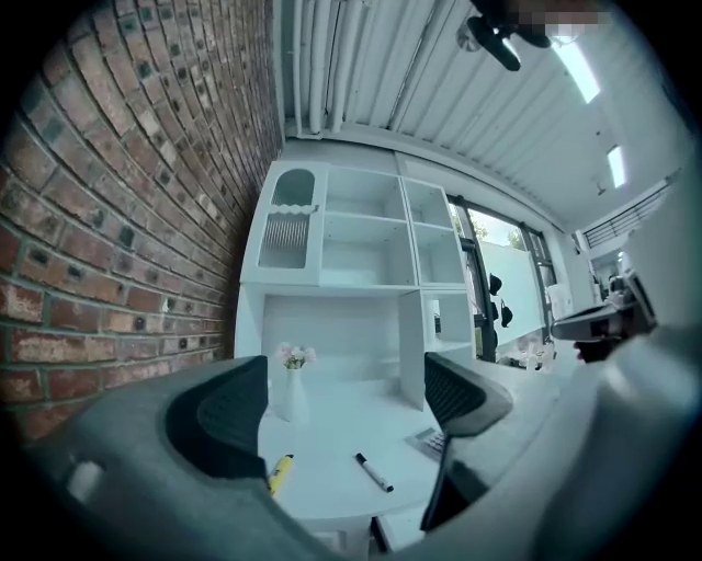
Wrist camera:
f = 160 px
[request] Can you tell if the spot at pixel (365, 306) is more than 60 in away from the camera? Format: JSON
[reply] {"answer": false}
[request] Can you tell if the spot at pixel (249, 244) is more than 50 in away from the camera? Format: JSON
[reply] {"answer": false}
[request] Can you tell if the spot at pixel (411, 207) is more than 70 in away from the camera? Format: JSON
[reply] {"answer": false}
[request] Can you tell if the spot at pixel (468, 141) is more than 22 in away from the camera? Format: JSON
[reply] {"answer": true}
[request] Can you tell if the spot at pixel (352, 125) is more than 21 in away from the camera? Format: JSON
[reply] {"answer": true}
